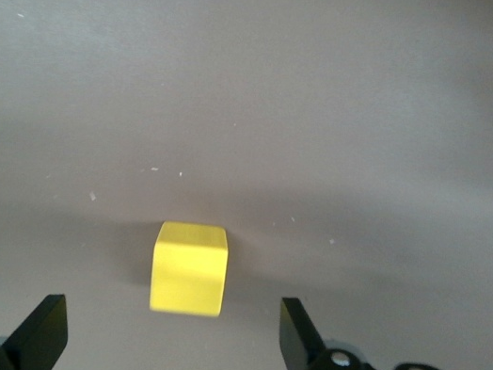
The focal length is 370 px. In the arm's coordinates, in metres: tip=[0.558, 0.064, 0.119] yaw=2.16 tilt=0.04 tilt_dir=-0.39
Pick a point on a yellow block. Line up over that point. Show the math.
Yellow block: pixel (191, 251)
Spot straight below the gripper: (188, 244)
Gap right in the picture ≈ 0.003 m
Gap up in the picture ≈ -0.003 m
Picture right, in the arm's axes = (cos(yaw), sin(yaw)) = (cos(2.16), sin(2.16)) = (-0.556, 0.831)
Picture up, in the arm's axes = (-sin(yaw), cos(yaw)) = (-0.831, -0.556)
Move = gap right × picture right + gap up × picture up = 0.003 × (-0.556, 0.831) + (-0.003) × (-0.831, -0.556) = (0.001, 0.004) m
Goal = tip + move = (0.558, 0.064) + (0.001, 0.004) = (0.559, 0.068) m
Length of the move = √(0.001² + 0.004²) = 0.004 m
Lined up before moving (within 0.02 m)? 0.004 < 0.02, so yes
